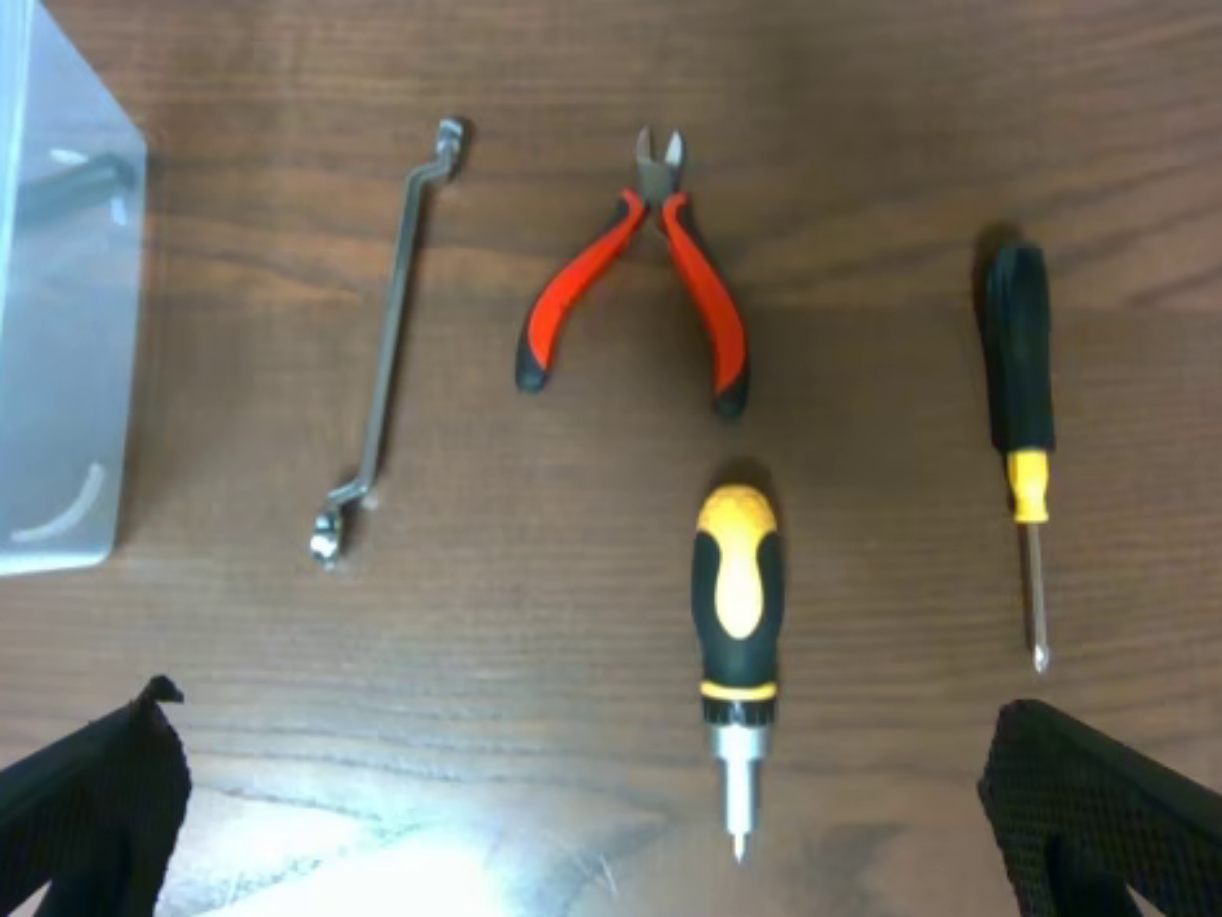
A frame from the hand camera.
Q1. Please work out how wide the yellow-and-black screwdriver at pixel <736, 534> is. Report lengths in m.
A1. Approximately 0.023 m

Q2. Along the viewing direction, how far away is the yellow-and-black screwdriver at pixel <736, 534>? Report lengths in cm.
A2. Approximately 26.5 cm

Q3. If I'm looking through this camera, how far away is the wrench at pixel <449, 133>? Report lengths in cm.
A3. Approximately 30.9 cm

